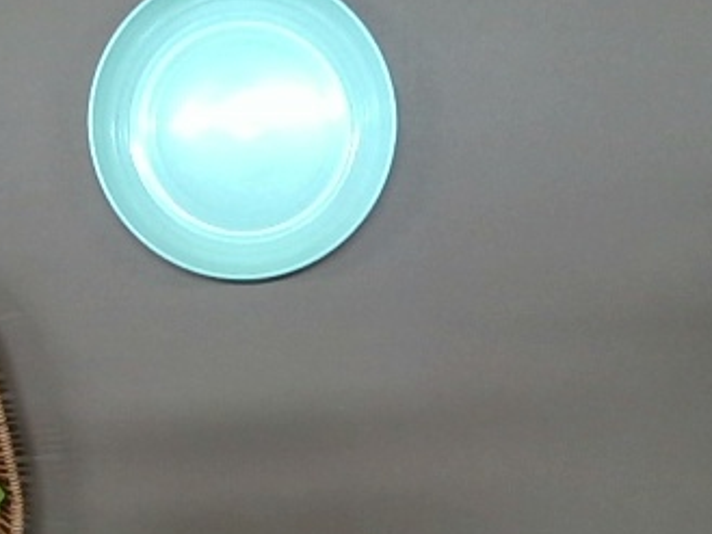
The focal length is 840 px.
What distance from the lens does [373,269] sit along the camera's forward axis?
573 millimetres

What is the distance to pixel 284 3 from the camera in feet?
1.80

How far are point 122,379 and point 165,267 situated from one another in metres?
0.08

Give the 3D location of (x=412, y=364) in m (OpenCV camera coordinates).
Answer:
(0.037, 0.067, 0.578)

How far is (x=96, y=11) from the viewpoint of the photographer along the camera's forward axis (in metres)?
0.55

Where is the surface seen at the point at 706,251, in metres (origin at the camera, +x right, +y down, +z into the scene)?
(0.231, -0.009, 0.591)

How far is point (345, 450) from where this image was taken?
576 mm

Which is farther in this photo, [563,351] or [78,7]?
[563,351]

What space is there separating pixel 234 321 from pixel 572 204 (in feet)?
0.78

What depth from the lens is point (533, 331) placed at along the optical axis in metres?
0.58

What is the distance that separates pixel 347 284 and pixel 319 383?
7.1cm

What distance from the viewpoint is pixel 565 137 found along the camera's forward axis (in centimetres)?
58.0

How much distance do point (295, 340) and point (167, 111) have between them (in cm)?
17.5

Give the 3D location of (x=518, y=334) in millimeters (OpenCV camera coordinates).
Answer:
(108, 46, 583)

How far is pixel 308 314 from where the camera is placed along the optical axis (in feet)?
1.87

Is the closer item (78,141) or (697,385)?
(78,141)

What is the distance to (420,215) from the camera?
0.57 meters

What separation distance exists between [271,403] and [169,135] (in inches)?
7.61

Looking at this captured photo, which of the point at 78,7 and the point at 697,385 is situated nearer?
the point at 78,7

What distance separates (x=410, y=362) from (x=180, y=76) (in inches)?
9.63

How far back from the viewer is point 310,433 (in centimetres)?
57.4
